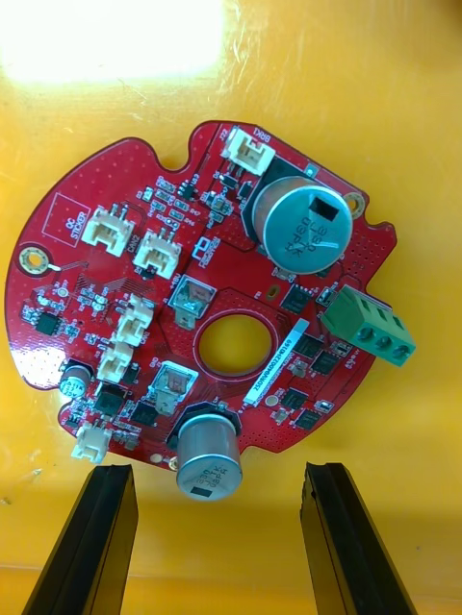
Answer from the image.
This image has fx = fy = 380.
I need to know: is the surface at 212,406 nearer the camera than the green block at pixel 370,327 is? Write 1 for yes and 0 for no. 0
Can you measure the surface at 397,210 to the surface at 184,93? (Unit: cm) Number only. 5.5
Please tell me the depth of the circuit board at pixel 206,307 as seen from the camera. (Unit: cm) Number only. 8.8
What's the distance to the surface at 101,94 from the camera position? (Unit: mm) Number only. 83
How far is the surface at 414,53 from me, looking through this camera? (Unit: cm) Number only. 7.7
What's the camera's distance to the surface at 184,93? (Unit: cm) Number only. 8.2
